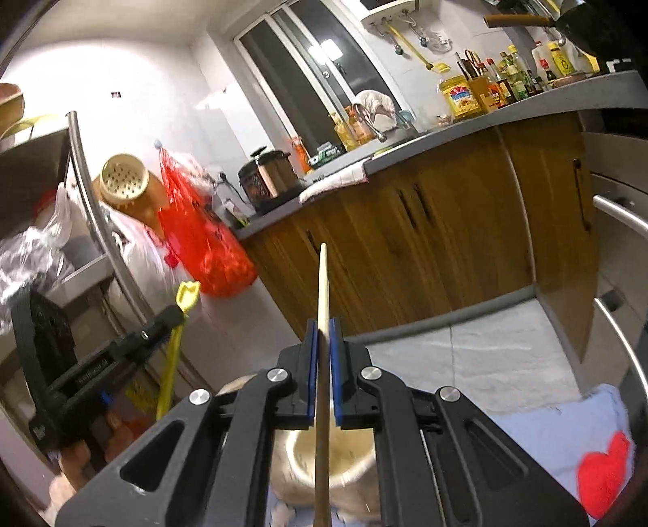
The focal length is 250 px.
nearer the camera, point (244, 131) or point (420, 353): Point (420, 353)
point (513, 382) depth (from camera): 0.59 metres
point (420, 353) to point (200, 110) straight line: 1.74 metres
camera range gap point (200, 110) over point (401, 178): 0.35 metres
excess range of point (320, 150) relative to point (426, 302): 0.46 metres
3D dist point (426, 302) to point (401, 178): 0.52 metres
